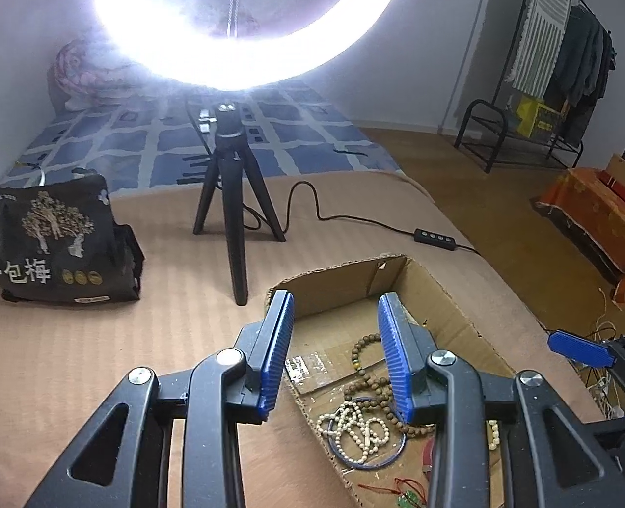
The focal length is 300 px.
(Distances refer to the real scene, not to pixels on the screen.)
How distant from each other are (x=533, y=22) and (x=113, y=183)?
6.866ft

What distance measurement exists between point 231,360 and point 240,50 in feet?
0.746

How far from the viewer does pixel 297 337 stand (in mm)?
293

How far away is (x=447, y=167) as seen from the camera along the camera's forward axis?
4.901ft

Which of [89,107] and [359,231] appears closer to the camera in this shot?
[359,231]

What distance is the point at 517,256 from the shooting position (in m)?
1.007

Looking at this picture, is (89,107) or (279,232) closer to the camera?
(279,232)

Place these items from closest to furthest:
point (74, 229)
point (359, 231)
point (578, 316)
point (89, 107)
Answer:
point (74, 229) < point (359, 231) < point (89, 107) < point (578, 316)

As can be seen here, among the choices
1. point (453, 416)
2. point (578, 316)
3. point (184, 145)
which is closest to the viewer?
point (453, 416)

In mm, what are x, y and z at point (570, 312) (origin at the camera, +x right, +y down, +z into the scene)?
(931, 247, 795)

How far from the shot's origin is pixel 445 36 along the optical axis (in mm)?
1376

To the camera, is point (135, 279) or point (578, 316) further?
point (578, 316)

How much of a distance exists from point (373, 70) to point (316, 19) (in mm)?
1573

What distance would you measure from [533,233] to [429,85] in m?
1.147

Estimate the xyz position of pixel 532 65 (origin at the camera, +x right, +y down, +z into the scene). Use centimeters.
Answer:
(134.9, -112.9, 121.1)

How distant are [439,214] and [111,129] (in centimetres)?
80.9

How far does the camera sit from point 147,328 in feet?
0.911

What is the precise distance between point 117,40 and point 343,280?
1.004ft

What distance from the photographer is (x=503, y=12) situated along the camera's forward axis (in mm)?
1274

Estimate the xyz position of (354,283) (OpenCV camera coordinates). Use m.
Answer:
(0.044, 0.031, 0.316)

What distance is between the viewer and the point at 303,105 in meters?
0.895

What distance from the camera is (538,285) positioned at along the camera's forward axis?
89.4cm

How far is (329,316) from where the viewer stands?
0.317m
